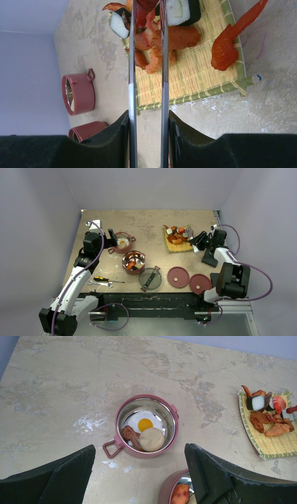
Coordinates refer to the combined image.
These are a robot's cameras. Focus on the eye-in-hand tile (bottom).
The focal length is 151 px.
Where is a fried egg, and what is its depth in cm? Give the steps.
Location: (144, 424)
Endpoints: (127, 423), (158, 420)
Apparent size = √((158 - 127)² + (423 - 420)²) = 31 px
True size ≈ 8.4 cm
Distance = focal length · true size / apparent size = 151 · 8.4 / 31 = 40.9 cm
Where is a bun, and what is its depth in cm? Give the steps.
Location: (151, 439)
Endpoints: (139, 444), (163, 434)
Apparent size = √((163 - 139)² + (444 - 434)²) = 26 px
True size ≈ 5.7 cm
Distance = focal length · true size / apparent size = 151 · 5.7 / 26 = 33.1 cm
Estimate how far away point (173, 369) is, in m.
0.494
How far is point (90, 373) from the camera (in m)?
0.429
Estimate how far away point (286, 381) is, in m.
0.586
